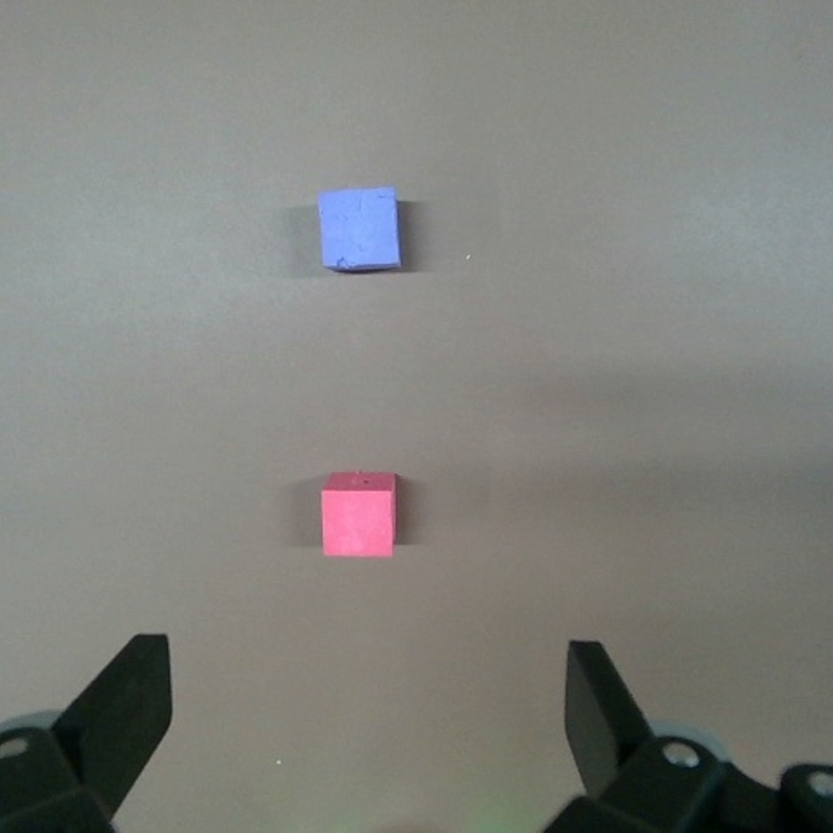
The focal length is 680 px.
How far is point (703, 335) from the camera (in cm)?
60.1
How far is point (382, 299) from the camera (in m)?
0.60
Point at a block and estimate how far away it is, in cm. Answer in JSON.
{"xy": [358, 498], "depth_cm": 57.2}
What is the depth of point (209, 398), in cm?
61.8
